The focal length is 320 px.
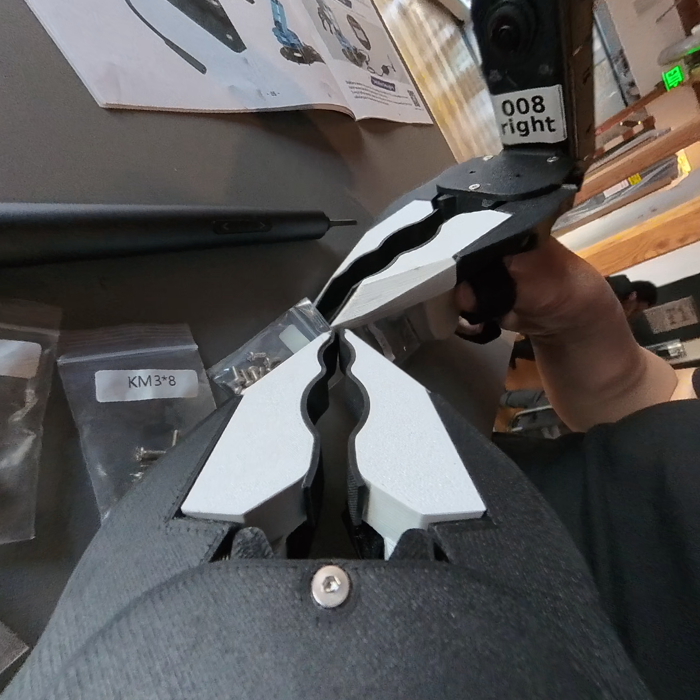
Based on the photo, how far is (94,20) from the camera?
0.137 meters

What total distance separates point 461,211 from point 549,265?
66mm

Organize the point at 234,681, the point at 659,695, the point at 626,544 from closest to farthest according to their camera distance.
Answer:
the point at 234,681
the point at 659,695
the point at 626,544

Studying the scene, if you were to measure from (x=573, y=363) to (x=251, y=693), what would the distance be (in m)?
0.306

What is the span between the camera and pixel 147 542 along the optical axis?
5.8 centimetres

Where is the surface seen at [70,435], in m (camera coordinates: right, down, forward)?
(-0.079, 0.024, 0.088)

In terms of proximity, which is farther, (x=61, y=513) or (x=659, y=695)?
(x=659, y=695)

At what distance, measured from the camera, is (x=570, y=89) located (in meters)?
0.162

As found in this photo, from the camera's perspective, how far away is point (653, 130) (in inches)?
187.97

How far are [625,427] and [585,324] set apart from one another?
77 mm

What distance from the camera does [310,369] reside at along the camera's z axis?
0.347 feet

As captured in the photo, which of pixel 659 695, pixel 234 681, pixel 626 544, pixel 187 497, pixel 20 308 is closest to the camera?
pixel 234 681

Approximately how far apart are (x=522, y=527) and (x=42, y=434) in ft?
0.391

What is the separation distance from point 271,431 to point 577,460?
0.788ft

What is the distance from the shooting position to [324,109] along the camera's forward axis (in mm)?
234

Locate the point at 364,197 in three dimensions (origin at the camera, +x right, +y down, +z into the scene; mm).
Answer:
(11, -116, 250)

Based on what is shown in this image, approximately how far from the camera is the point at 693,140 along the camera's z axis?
3.134 m

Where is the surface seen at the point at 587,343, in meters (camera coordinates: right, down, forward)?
(0.184, -0.005, 0.256)

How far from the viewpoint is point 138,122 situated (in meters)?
0.137

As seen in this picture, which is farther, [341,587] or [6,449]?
[6,449]

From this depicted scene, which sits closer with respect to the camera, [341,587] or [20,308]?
[341,587]

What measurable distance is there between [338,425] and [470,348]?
0.622 feet

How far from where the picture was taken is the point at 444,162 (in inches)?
16.44
